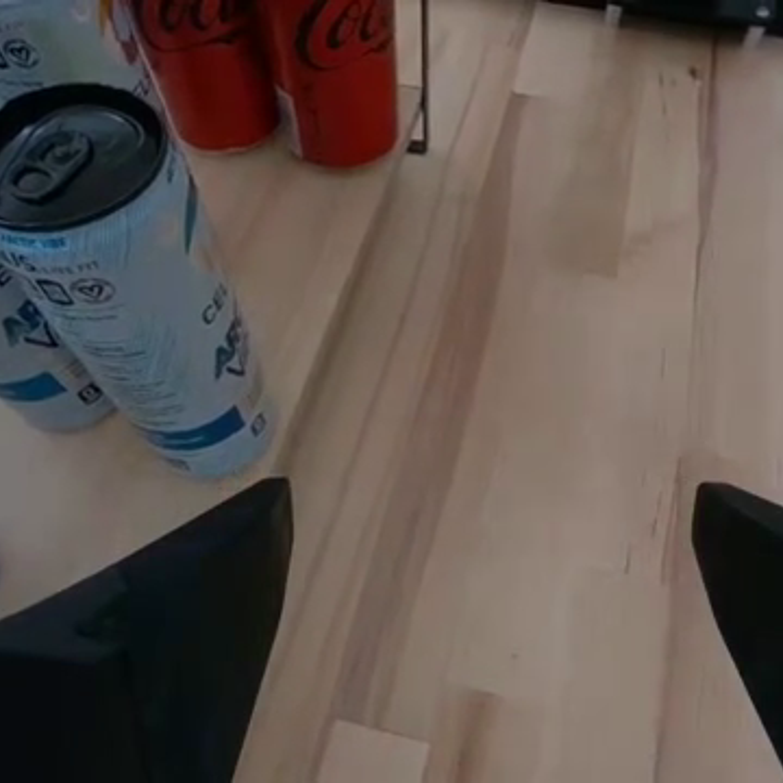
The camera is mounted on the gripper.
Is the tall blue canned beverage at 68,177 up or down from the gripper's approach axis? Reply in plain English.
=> In the gripper frame, pointing straight at the tall blue canned beverage at 68,177 requires the gripper to move up.
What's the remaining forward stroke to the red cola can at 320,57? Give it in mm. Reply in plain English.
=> For the fingertips to be even with the red cola can at 320,57, the arm must advance 279 mm.
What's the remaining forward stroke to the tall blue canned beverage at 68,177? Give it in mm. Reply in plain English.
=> For the fingertips to be even with the tall blue canned beverage at 68,177, the arm must advance 90 mm.
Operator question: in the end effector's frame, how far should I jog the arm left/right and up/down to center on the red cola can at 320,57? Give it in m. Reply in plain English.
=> To center the red cola can at 320,57 on the tool axis, the gripper moves 0.073 m to the left and 0.095 m up.
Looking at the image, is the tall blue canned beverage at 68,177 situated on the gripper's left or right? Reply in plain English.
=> To bring the tool in line with the tall blue canned beverage at 68,177, nudge it left.
